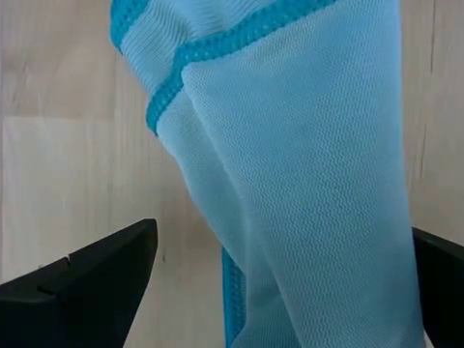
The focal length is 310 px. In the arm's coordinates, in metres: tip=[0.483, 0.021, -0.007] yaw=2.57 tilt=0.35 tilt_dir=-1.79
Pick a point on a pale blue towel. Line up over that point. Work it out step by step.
Pale blue towel: at (296, 174)
Going straight down, the gripper lands at: (269, 231)
Error right in the picture ~ 0.008 m
Error up in the picture ~ 0.021 m
Picture right, in the arm's axes = (cos(yaw), sin(yaw)) = (cos(2.57), sin(2.57)) = (-0.841, 0.541)
Picture up, in the arm's axes = (-sin(yaw), cos(yaw)) = (-0.541, -0.841)
Move = error right * picture right + error up * picture up = 0.008 * (-0.841, 0.541) + 0.021 * (-0.541, -0.841) = (-0.018, -0.013) m
Goal = tip + move = (0.483, 0.021) + (-0.018, -0.013) = (0.465, 0.008) m
Distance to move = sqrt((-0.018)**2 + (-0.013)**2) = 0.022 m
Lined up before moving (within 0.02 m)? 0.022 >= 0.02, so no
